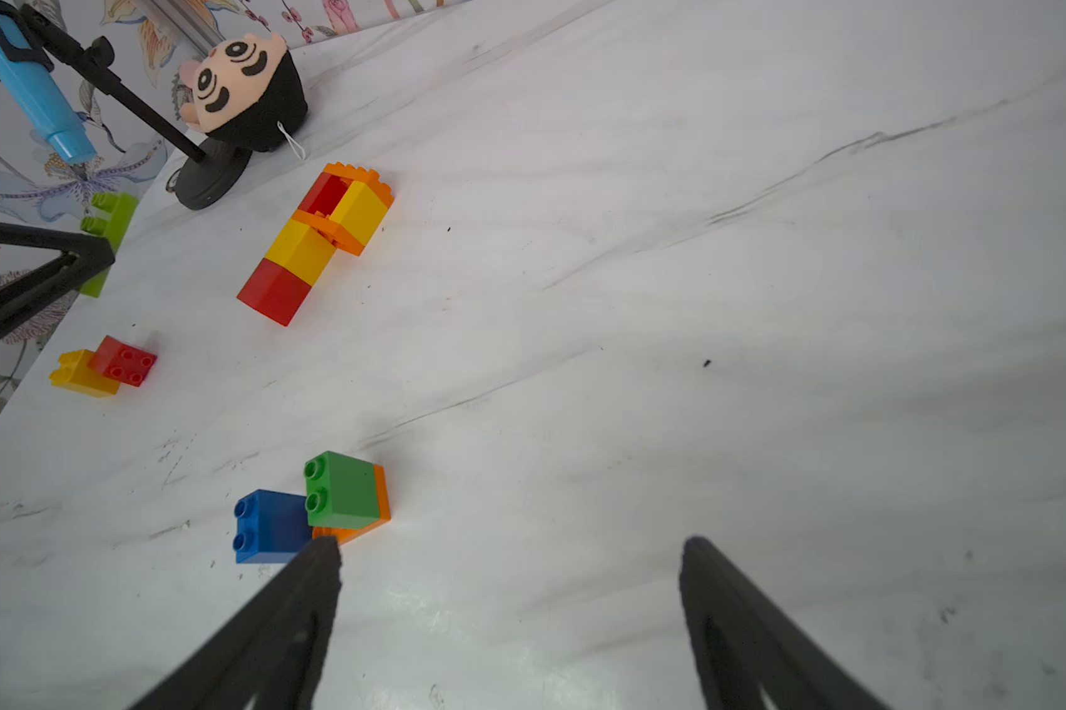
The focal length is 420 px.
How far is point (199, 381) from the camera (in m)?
0.374
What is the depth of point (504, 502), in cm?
22.7
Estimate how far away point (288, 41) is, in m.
0.644
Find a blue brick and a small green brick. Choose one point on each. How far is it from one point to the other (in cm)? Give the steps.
Blue brick: at (273, 526), depth ≈ 23.2 cm
Small green brick: at (340, 479), depth ≈ 22.6 cm
Gap in the image plane ≈ 4.7 cm
Depth gap = 23.2 − 22.6 = 0.6 cm
Straight-line distance = √(gap in the image plane² + depth gap²) = √(4.7² + 0.6²) = 4.7 cm
